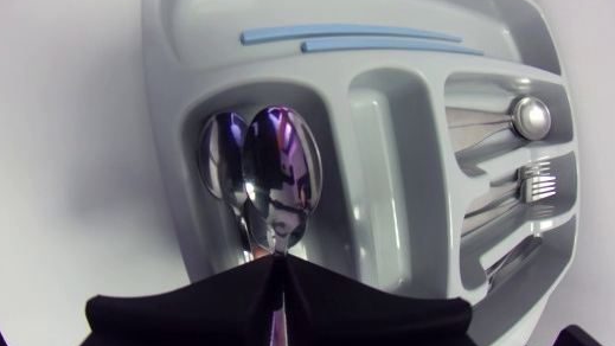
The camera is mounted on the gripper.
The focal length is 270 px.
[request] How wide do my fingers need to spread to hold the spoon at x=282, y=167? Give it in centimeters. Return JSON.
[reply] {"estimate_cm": 2.6}
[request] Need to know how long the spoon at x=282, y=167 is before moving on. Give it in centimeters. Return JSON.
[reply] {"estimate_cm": 4.2}
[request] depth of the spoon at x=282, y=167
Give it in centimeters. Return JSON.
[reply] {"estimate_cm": 8.5}
